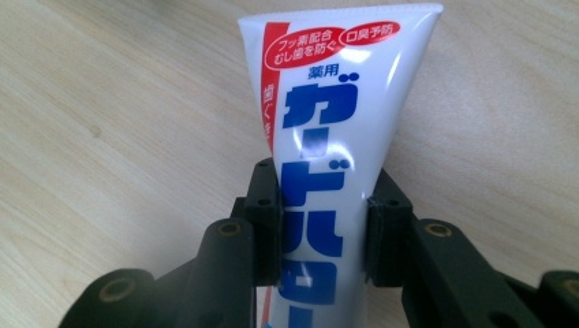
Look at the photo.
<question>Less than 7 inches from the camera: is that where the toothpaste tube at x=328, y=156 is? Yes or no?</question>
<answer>yes</answer>
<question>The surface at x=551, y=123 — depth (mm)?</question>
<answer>102 millimetres</answer>
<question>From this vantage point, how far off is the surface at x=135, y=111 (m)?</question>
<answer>0.137 metres</answer>
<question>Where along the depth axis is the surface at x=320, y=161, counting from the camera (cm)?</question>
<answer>7.3 centimetres</answer>
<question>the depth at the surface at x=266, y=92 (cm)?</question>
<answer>7.7 centimetres</answer>
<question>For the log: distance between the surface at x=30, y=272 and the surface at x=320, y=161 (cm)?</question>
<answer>18.5 centimetres</answer>
